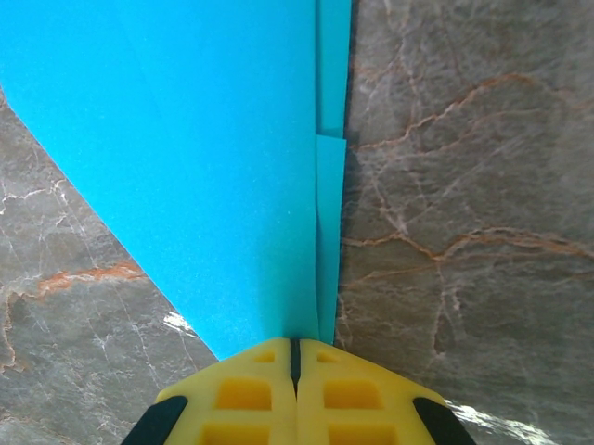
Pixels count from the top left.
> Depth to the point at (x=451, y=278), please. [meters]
0.071
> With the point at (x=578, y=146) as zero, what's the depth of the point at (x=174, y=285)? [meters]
0.044
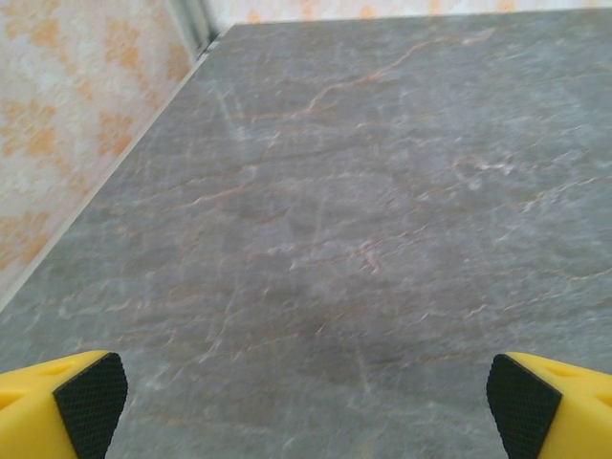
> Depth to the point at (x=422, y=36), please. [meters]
0.363
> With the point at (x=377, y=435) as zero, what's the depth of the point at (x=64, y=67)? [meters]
0.172
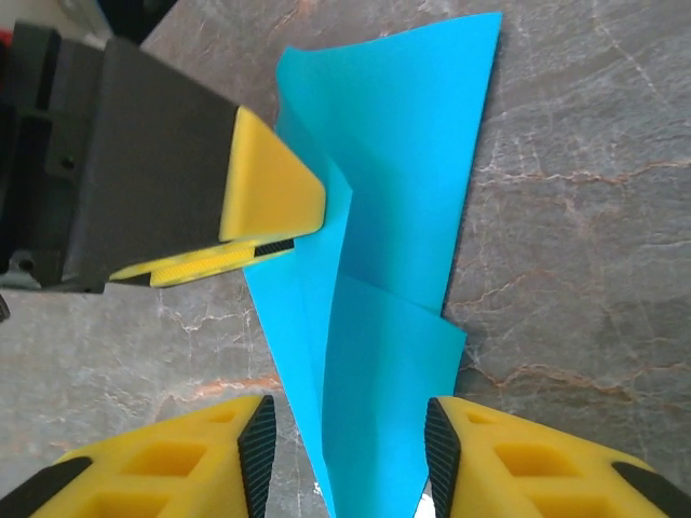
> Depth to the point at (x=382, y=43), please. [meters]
0.158
